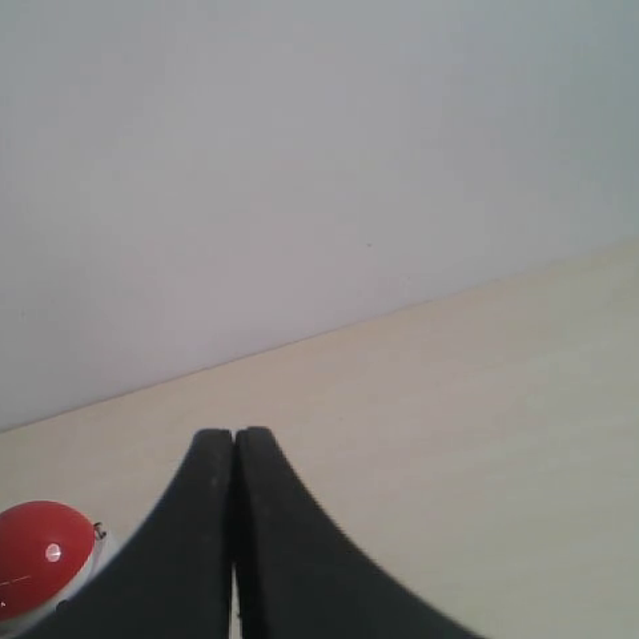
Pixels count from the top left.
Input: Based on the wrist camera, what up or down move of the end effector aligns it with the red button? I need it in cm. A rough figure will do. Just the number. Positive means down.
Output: 22
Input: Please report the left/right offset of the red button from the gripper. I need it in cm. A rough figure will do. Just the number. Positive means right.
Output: -12
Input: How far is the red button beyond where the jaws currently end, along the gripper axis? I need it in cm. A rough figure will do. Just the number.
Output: 23
